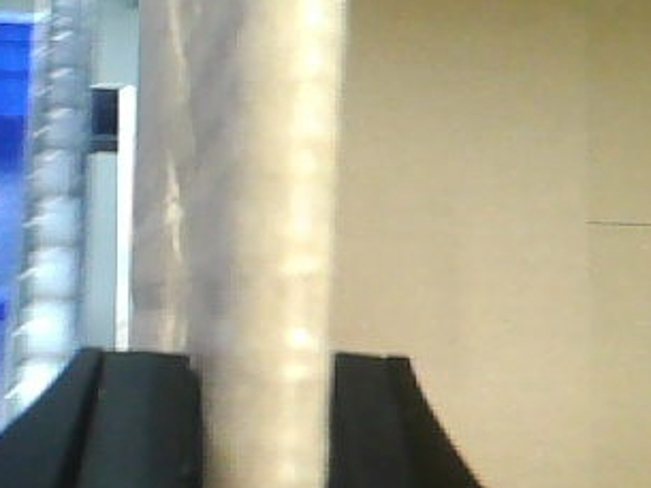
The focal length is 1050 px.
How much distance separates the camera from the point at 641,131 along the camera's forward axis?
355mm

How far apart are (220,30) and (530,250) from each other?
0.244 metres

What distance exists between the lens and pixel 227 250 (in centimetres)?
9.8

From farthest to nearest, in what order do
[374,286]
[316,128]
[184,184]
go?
1. [374,286]
2. [184,184]
3. [316,128]

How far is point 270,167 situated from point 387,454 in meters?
0.029

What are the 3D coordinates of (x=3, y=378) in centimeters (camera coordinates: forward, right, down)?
(47.8, -14.8, 6.2)

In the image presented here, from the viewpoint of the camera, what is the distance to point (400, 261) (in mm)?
326

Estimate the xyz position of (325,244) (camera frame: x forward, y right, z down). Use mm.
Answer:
(90, 0, 0)

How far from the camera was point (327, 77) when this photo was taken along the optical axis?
89 millimetres

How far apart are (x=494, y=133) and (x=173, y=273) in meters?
0.218

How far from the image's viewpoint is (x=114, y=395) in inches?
4.16

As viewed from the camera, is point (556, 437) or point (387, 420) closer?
point (387, 420)

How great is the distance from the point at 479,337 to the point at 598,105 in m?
0.086

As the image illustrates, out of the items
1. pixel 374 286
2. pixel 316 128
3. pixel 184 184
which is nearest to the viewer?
pixel 316 128

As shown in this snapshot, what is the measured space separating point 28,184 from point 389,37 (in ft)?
0.911

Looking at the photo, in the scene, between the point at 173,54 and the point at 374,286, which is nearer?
the point at 173,54

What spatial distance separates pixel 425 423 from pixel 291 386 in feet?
0.063

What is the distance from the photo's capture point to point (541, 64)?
0.343 m

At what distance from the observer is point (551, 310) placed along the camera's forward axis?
340 mm

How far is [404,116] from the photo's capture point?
1.083 ft

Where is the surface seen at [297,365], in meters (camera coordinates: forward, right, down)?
(0.092, -0.002, 0.010)

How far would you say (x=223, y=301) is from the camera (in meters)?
0.101
